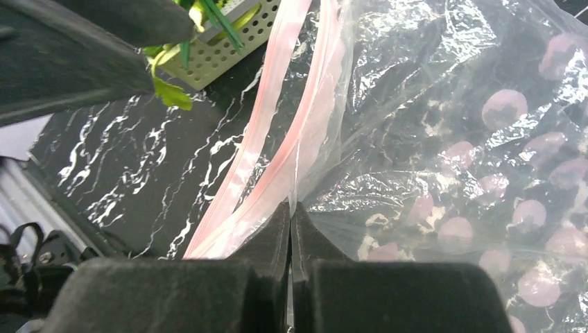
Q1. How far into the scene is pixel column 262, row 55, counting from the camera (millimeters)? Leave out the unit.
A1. 400

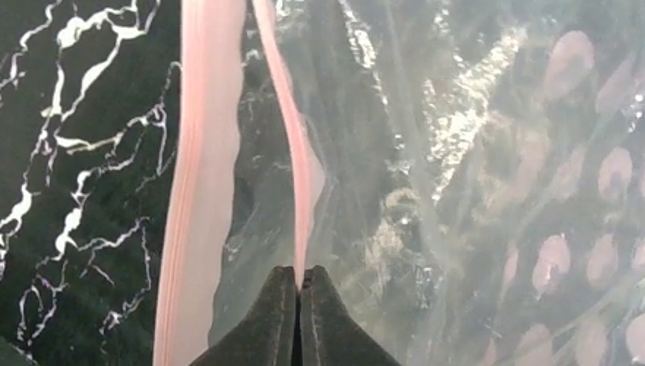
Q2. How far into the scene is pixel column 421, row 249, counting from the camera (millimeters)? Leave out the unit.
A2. 348

